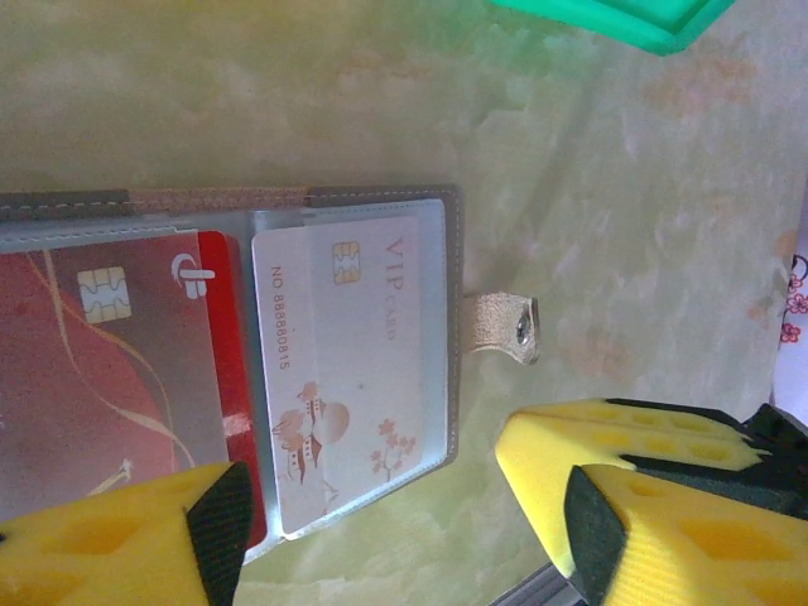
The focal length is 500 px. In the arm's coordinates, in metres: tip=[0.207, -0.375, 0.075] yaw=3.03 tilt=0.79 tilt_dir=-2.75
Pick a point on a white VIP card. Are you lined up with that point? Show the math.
White VIP card: at (337, 289)
Going straight down, the gripper lands at: (286, 391)
Gap right in the image ≈ 0.016 m
Gap up in the image ≈ 0.026 m
Image right, in the arm's axes = (cos(yaw), sin(yaw)) = (cos(3.03), sin(3.03)) = (-0.994, 0.111)
Image up, in the arm's axes = (-sin(yaw), cos(yaw)) = (-0.111, -0.994)
Move = gap right · image right + gap up · image up = 0.016 · (-0.994, 0.111) + 0.026 · (-0.111, -0.994) = (-0.019, -0.024) m
New position = tip + move = (0.207, -0.375) + (-0.019, -0.024) = (0.188, -0.399) m
Distance to move = √((-0.019)² + (-0.024)²) = 0.031 m
Lined up (within 0.02 m)? 0.031 ≥ 0.02, so no
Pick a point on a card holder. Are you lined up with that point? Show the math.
Card holder: at (341, 331)
Going straight down, the gripper lands at: (286, 391)
Gap right in the image ≈ 0.018 m
Gap up in the image ≈ 0.014 m
Image right, in the arm's axes = (cos(yaw), sin(yaw)) = (cos(3.03), sin(3.03)) = (-0.994, 0.111)
Image up, in the arm's axes = (-sin(yaw), cos(yaw)) = (-0.111, -0.994)
Move = gap right · image right + gap up · image up = 0.018 · (-0.994, 0.111) + 0.014 · (-0.111, -0.994) = (-0.019, -0.012) m
New position = tip + move = (0.207, -0.375) + (-0.019, -0.012) = (0.188, -0.387) m
Distance to move = √((-0.019)² + (-0.012)²) = 0.022 m
Lined up (within 0.02 m)? 0.022 ≥ 0.02, so no
